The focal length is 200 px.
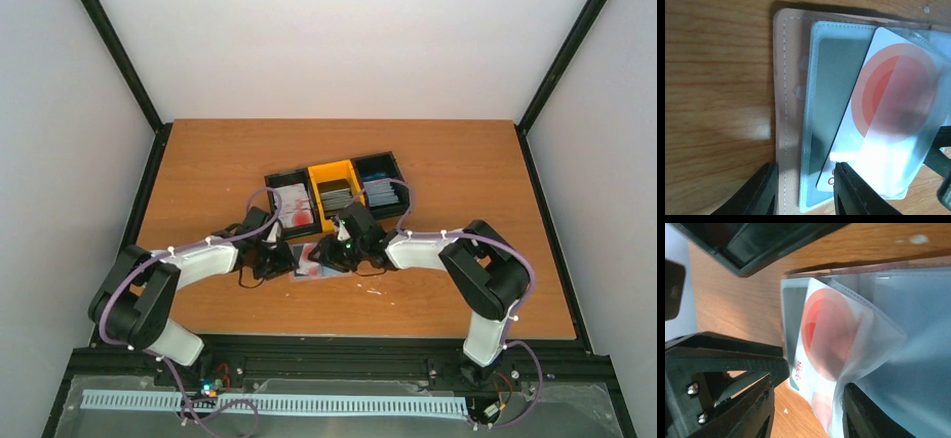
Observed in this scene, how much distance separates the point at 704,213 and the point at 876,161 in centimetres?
9.2

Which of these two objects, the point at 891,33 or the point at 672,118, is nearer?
the point at 672,118

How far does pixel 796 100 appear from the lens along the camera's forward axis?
8.8cm

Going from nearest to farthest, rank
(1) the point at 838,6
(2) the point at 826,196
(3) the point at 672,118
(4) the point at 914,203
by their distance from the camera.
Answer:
(3) the point at 672,118
(1) the point at 838,6
(2) the point at 826,196
(4) the point at 914,203

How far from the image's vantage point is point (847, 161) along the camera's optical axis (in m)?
0.110

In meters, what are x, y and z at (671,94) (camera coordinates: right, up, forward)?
(-0.046, 0.005, 0.066)

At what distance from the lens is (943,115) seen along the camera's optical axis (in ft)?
0.410

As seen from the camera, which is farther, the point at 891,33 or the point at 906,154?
the point at 906,154

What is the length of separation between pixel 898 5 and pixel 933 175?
0.169 m

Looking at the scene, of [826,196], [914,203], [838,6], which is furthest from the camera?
[914,203]

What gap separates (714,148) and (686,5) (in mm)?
52

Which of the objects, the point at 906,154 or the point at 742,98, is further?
the point at 906,154

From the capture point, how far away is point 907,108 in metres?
0.116

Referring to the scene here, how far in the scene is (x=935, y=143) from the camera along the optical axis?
120mm

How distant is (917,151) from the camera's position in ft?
0.408

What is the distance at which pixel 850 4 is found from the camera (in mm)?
93

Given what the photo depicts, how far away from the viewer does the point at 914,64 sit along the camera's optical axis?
0.358ft

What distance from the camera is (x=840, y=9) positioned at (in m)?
0.091

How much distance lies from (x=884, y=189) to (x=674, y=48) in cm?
13.2

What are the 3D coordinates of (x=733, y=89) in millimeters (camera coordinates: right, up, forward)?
(-29, 7, 77)

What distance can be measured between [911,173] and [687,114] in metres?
0.130

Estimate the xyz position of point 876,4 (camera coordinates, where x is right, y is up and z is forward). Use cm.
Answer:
(3.5, 5.3, 10.1)

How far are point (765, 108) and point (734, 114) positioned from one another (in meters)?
0.013
